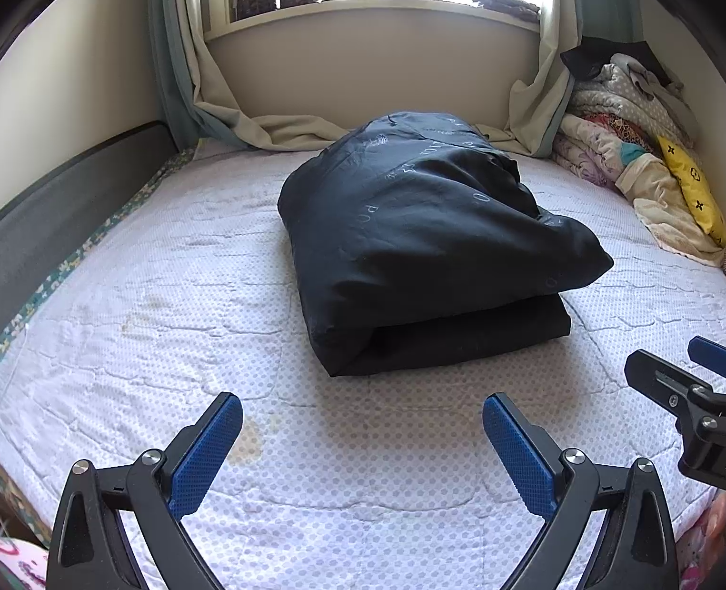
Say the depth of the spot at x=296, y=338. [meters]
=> 0.252 meters
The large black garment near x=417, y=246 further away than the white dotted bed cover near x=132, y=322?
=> No
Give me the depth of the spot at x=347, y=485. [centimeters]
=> 15.4 centimeters
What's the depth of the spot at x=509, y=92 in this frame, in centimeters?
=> 78.0 centimeters
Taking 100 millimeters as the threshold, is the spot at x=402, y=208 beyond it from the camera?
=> Yes
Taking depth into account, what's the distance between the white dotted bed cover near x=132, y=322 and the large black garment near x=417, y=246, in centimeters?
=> 33.5 centimeters
